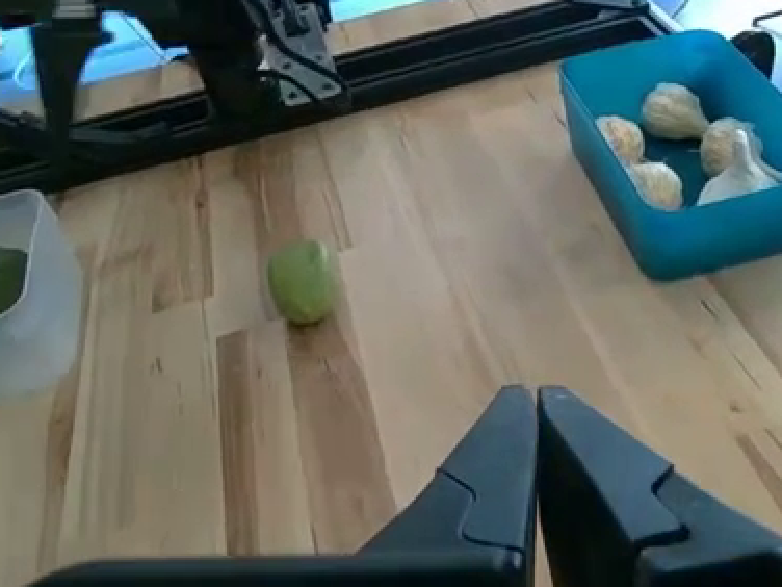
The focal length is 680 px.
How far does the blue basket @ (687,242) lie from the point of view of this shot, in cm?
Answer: approx. 40 cm
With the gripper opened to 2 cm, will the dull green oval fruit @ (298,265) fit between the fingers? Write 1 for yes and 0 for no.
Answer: 0
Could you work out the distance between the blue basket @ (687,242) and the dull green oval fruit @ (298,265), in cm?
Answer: approx. 24 cm
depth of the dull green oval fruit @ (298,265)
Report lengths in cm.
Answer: approx. 42 cm
